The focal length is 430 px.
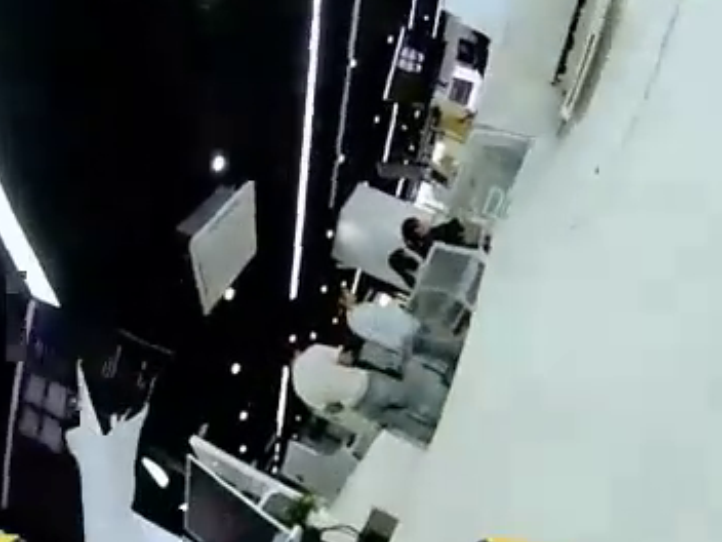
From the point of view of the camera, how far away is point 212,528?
78.2 cm

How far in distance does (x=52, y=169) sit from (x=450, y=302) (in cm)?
320.0

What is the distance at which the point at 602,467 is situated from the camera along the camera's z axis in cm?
19.1

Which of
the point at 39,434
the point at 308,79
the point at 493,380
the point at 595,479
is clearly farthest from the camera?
the point at 308,79

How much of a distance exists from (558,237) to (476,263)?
269.0cm

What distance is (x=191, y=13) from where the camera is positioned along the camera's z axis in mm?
2530

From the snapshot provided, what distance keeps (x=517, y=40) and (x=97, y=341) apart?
0.94m

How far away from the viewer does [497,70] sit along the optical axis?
2.000ft

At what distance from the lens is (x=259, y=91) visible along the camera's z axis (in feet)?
12.07

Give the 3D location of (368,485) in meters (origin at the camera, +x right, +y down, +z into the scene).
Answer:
(0.073, 1.022, 1.916)

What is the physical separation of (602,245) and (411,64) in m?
3.01

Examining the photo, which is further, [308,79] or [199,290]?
[308,79]

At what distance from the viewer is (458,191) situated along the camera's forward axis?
1.17 metres

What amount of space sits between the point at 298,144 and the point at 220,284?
187.0 cm

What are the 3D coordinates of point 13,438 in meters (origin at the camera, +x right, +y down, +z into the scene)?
(-0.788, 0.364, 0.698)

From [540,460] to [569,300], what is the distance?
157mm

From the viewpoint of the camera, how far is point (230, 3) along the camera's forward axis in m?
2.84

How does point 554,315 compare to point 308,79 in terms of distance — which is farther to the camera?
point 308,79

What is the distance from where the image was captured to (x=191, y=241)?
3036 millimetres

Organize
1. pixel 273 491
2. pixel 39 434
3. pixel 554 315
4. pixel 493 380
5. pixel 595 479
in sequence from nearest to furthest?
pixel 595 479
pixel 554 315
pixel 493 380
pixel 39 434
pixel 273 491

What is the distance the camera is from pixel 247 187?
3.52m

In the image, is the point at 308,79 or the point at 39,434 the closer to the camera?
the point at 39,434

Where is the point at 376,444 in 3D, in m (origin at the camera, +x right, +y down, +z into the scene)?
(0.104, 0.870, 2.085)
